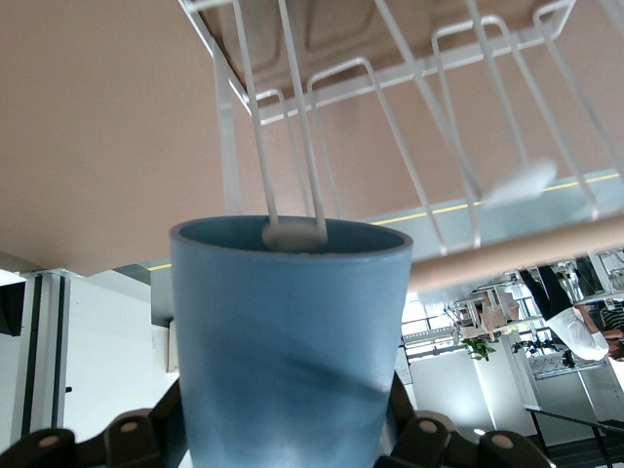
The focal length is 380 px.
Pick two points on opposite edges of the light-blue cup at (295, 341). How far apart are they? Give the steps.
True size ≈ 6.3 cm
Edge pixels: (177, 341), (399, 341)
Size in pixels = 399 - 177 = 222 px
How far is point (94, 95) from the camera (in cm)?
24.5
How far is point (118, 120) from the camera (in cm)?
27.0
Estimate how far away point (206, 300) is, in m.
0.094
